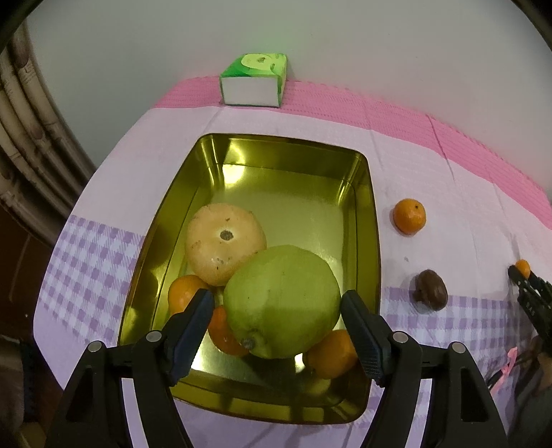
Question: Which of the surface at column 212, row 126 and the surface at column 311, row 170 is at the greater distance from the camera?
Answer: The surface at column 212, row 126

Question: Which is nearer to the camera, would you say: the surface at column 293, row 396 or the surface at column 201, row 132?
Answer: The surface at column 293, row 396

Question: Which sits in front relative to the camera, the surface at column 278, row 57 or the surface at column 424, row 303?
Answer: The surface at column 424, row 303

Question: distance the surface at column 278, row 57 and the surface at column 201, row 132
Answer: 8.1 inches

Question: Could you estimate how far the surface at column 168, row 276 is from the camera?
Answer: 7.2 inches

